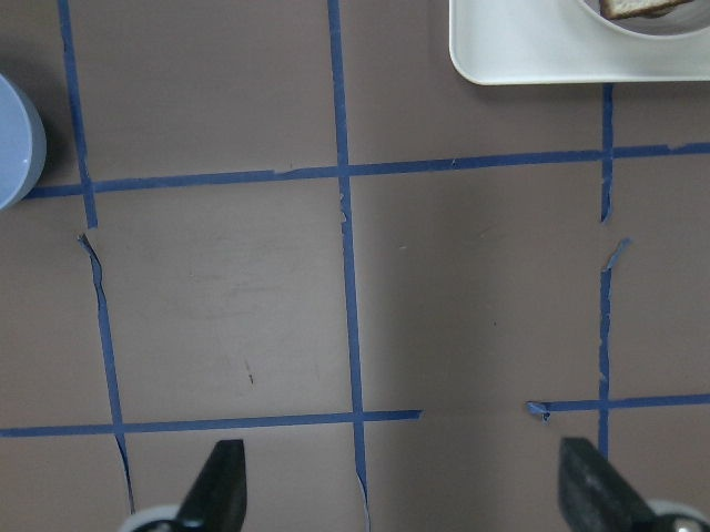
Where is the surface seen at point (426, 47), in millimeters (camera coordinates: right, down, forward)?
(61, -196, 456)

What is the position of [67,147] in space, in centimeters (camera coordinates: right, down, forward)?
(-26.9, -11.1, 47.5)

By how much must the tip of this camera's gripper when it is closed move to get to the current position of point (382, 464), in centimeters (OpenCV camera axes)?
(1.2, 13.9, 35.3)

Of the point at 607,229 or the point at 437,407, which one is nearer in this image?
the point at 607,229

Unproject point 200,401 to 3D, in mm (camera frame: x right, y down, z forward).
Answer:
(-156, 132, 508)

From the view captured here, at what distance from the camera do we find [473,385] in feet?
1.637

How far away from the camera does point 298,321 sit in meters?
0.494

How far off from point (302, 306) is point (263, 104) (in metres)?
0.190

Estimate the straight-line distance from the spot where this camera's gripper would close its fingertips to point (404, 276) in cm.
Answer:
33.1

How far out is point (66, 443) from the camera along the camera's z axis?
51.7cm

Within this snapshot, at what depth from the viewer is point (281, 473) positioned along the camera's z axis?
51.7 cm

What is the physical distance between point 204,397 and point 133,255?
15.4 centimetres

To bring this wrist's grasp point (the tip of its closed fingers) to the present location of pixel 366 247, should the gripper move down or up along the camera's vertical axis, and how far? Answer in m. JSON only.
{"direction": "up", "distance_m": 0.077}

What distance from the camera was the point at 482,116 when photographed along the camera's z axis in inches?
18.25

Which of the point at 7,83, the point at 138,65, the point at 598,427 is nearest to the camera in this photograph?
the point at 7,83

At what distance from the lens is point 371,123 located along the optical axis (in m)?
0.467

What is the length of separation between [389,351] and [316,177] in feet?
0.589

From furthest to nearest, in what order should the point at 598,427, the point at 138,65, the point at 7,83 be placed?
1. the point at 598,427
2. the point at 138,65
3. the point at 7,83

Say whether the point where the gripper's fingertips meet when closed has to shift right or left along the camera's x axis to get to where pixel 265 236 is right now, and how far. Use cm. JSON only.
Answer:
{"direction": "left", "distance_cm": 9.9}

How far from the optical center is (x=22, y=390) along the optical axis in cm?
51.0

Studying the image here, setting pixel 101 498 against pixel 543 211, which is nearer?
pixel 543 211

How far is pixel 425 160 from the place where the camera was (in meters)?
0.470

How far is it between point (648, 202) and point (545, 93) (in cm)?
13.7

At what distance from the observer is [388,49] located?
45.7 cm

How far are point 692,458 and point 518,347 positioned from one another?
8.20 inches

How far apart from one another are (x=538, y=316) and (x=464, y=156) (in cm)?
16.6

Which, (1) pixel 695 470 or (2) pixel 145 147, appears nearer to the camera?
(2) pixel 145 147
